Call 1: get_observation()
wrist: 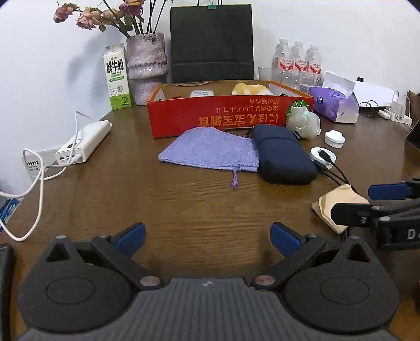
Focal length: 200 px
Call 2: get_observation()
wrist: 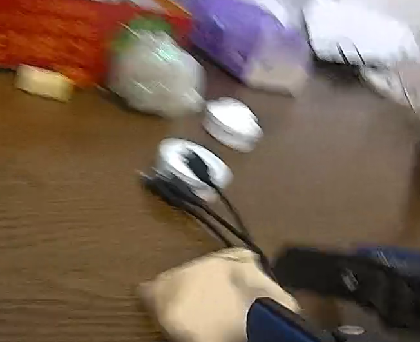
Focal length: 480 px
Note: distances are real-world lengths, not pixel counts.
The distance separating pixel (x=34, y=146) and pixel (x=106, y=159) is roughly 4.3 cm.
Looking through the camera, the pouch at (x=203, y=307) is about 18.8 cm away.
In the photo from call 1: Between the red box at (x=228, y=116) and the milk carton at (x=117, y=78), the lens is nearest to the red box.
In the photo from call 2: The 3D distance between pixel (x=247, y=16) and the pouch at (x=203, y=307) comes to 39.5 cm.
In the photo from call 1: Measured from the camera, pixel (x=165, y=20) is 50.1 cm away.
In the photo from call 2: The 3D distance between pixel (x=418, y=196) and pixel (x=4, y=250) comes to 39.5 cm.
